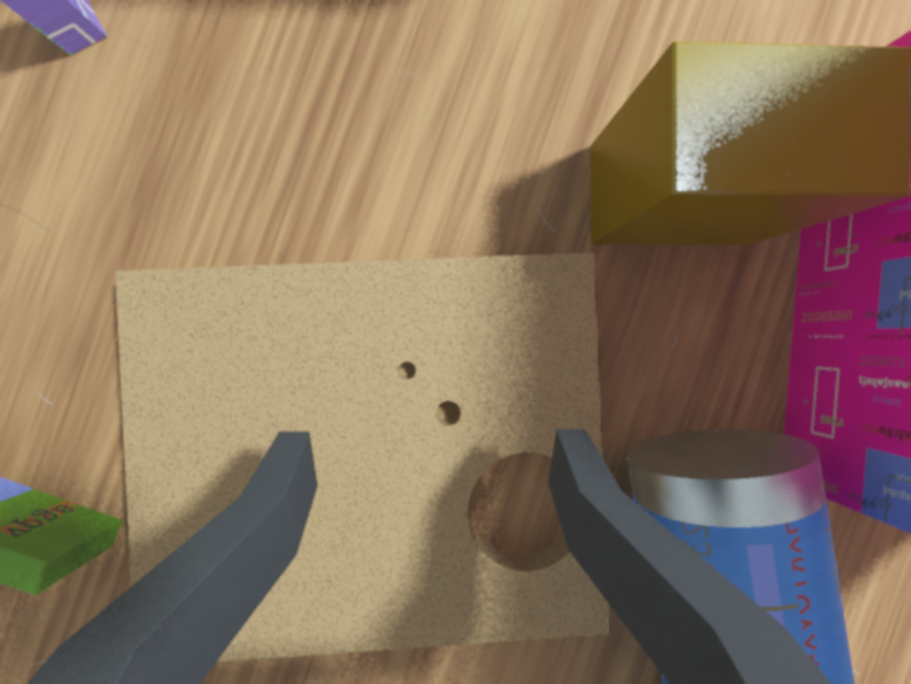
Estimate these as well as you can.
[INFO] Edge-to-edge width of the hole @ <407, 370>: 0.7 centimetres
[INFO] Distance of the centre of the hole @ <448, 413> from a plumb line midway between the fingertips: 1.0 centimetres
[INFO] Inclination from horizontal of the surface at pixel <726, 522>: 28°
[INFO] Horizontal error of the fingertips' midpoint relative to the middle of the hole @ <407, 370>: 2.8 centimetres
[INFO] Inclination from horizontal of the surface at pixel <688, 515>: 49°
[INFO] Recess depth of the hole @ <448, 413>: 1.0 centimetres
